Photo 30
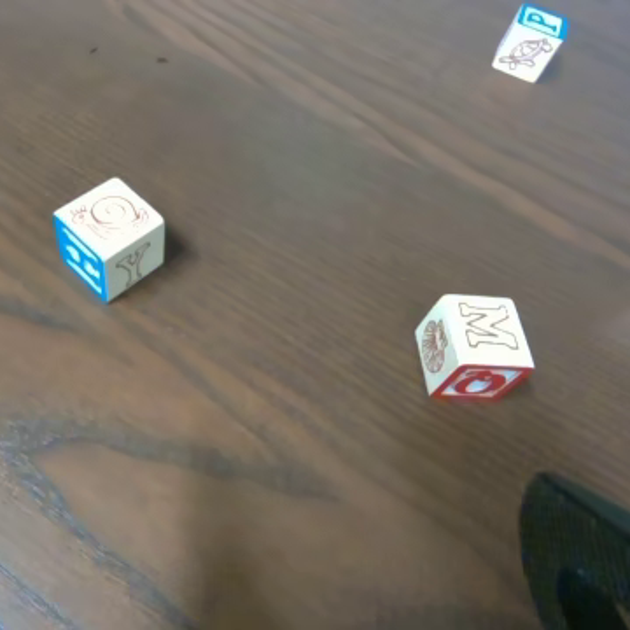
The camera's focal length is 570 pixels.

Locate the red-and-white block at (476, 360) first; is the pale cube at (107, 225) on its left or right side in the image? Left.
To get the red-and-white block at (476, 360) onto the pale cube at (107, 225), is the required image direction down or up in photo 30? Up.
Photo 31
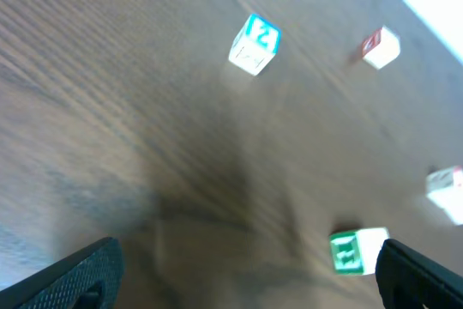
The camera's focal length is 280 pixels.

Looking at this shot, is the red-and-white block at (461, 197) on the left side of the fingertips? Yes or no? No.
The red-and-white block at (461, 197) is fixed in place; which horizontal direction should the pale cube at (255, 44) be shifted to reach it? Right.
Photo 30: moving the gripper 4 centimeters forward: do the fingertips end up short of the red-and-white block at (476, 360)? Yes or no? Yes.
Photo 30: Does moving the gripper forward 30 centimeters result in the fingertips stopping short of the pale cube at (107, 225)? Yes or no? No.
